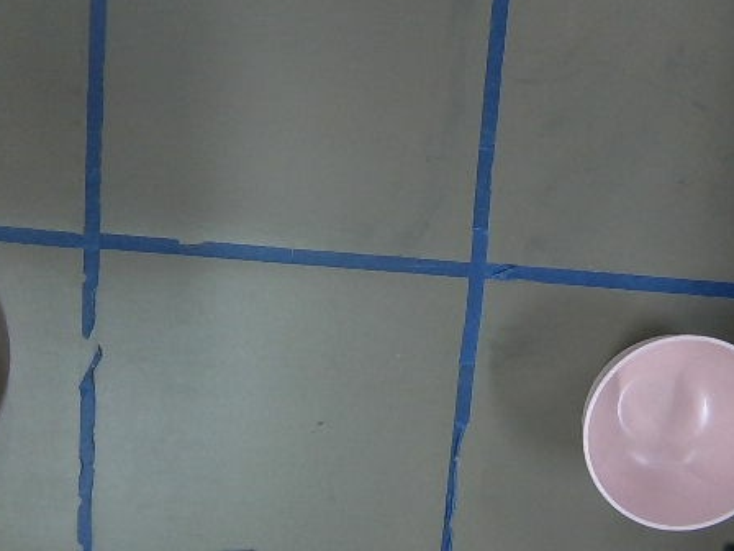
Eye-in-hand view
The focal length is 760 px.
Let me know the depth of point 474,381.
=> around 19.2 in
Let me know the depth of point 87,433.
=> around 20.0 in
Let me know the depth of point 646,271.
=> around 18.6 in
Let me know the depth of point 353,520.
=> around 19.9 in
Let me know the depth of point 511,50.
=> around 18.1 in
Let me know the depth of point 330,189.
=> around 18.8 in
